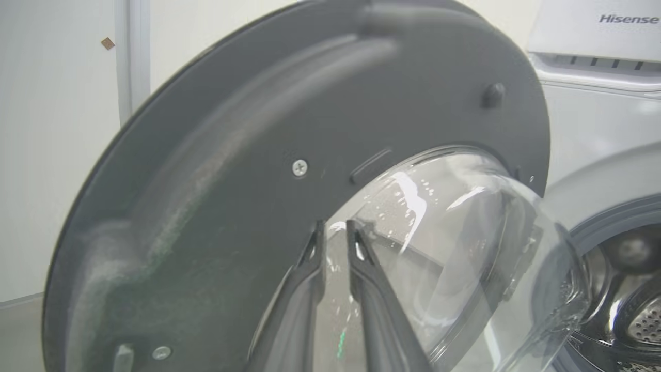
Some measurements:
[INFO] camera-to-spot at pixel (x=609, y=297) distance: 13.6 inches.
